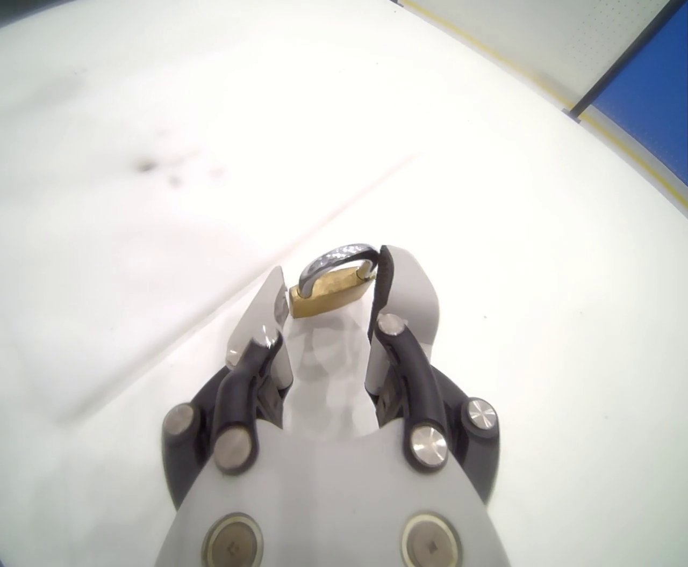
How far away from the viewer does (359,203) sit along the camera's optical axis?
0.636 feet

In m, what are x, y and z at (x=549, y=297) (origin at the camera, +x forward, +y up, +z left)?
(0.187, -0.020, -0.158)

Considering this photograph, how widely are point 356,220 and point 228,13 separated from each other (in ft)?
1.01

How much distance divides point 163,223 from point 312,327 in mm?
115

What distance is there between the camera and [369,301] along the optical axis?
16.4 cm

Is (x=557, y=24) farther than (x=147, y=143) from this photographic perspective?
Yes

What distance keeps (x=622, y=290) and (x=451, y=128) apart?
209mm

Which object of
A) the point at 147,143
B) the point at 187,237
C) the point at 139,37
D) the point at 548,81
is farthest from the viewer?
the point at 548,81

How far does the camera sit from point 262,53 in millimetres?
253

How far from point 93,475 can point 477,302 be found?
0.23 m

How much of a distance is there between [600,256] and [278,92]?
32.3cm

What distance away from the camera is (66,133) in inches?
6.98

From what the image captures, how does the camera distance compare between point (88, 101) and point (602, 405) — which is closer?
point (602, 405)

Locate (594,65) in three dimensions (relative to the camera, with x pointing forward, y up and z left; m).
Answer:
(1.259, 1.127, -1.405)

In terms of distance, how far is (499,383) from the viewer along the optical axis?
15.7 cm

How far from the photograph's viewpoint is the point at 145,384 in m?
0.12

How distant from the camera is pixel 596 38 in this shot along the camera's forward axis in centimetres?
117.8

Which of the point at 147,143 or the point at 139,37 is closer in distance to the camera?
the point at 147,143

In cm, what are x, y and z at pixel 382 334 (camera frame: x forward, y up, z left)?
(8.0, -2.0, -1.3)

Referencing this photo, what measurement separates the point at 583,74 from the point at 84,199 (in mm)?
2212

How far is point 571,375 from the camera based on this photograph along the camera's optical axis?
0.543 feet

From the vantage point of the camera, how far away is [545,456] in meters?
0.14

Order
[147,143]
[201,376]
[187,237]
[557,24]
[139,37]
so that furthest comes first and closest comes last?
[557,24] → [139,37] → [147,143] → [187,237] → [201,376]
